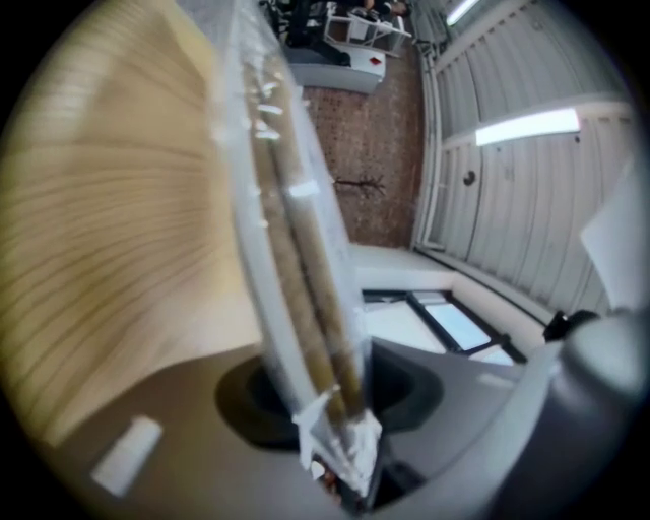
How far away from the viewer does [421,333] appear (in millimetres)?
1146

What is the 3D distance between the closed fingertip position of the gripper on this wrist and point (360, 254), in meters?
1.956

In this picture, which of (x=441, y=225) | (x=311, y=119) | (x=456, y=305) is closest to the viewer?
(x=456, y=305)

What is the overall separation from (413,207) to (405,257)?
3.445 feet

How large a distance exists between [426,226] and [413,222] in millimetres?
420

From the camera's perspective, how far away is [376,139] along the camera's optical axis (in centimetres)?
203.9

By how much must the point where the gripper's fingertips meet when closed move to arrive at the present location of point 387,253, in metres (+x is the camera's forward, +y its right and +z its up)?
(2.090, 0.909, 0.156)

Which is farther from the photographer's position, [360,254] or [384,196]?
[384,196]

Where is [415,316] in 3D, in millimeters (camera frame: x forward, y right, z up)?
(1380, 915, -576)

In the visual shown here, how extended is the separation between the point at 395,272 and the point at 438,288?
28.68 inches

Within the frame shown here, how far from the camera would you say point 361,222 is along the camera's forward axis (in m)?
2.486

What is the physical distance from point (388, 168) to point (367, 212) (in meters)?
0.849

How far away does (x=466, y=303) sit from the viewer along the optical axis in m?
1.428

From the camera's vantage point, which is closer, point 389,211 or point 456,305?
point 456,305

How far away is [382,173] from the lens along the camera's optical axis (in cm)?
223.2

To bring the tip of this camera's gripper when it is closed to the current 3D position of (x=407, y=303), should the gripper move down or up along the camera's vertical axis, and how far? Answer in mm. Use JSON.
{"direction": "down", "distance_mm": 423}

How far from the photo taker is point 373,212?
244.5 centimetres

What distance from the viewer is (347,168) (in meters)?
2.191

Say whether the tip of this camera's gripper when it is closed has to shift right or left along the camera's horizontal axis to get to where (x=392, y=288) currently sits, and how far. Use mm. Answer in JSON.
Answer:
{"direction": "right", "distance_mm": 729}

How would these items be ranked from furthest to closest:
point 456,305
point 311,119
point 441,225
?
point 441,225 → point 311,119 → point 456,305

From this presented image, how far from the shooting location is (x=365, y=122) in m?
1.930

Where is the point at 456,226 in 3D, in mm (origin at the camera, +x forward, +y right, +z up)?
(1933, 2032, 520)

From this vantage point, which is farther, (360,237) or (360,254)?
(360,237)

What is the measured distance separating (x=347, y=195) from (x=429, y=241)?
5.479ft

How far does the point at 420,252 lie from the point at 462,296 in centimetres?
118.9

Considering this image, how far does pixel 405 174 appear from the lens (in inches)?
88.35

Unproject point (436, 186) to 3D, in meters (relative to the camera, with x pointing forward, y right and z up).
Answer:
(1.913, 1.686, 1.137)
